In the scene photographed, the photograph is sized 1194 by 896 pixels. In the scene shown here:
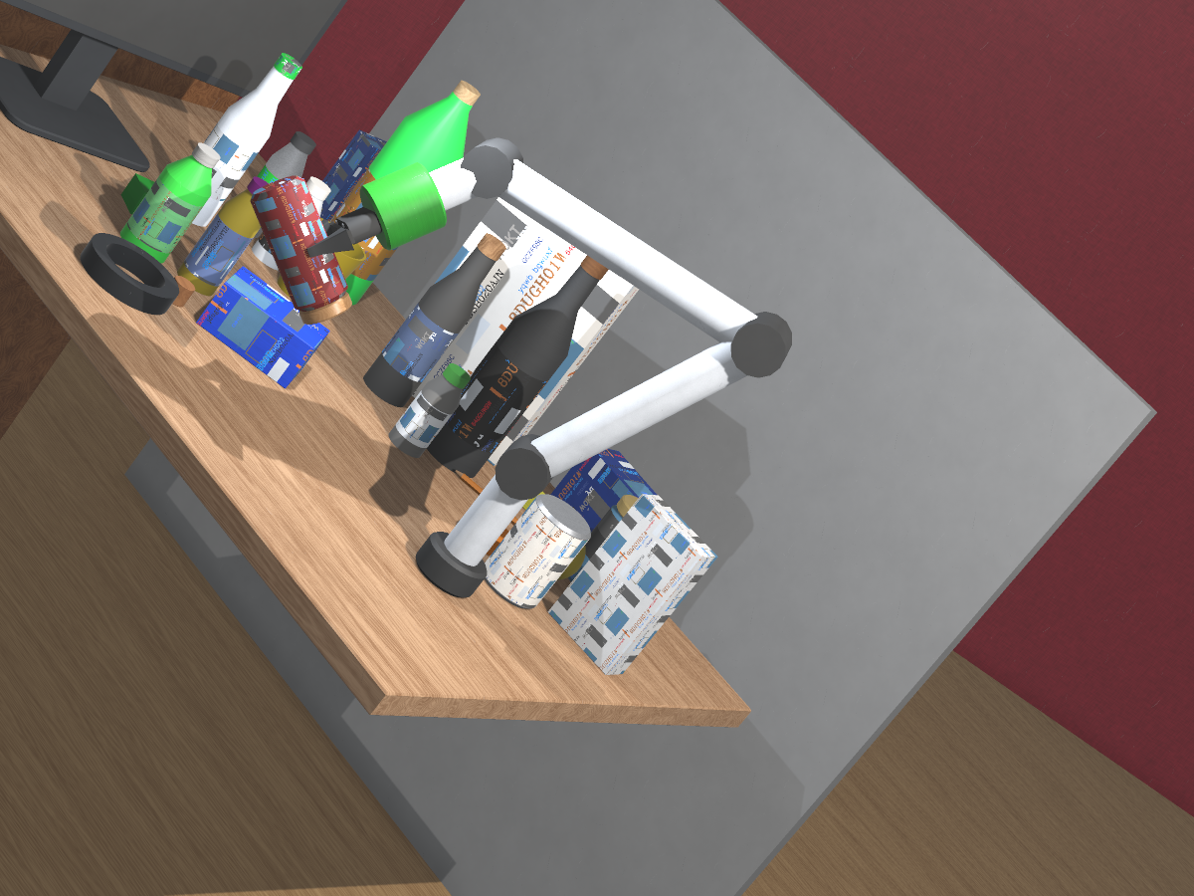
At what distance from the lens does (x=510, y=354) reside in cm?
316.1

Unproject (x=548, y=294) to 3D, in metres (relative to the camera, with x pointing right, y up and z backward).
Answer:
(-0.057, 0.182, -3.257)

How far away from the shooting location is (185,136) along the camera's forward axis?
357.2 cm

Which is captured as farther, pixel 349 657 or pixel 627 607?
pixel 627 607

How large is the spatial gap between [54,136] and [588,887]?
1223 mm

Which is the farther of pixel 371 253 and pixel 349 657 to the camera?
pixel 371 253

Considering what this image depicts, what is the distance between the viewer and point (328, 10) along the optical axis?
3453 millimetres

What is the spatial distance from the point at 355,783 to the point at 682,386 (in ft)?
4.17

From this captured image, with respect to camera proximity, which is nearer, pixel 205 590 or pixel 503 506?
pixel 503 506

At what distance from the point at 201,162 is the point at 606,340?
80.9 centimetres

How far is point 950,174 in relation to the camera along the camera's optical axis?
579.3cm

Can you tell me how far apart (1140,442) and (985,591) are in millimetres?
2699

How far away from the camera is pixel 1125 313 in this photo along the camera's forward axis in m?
5.89

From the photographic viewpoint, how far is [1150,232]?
582.9 cm

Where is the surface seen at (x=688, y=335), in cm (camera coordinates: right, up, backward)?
(12.2, 15.1, -367.9)

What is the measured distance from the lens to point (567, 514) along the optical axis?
118.03 inches

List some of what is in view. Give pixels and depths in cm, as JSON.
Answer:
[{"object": "box", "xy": [632, 584], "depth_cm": 299.3}]

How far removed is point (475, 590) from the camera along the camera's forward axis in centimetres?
293.5
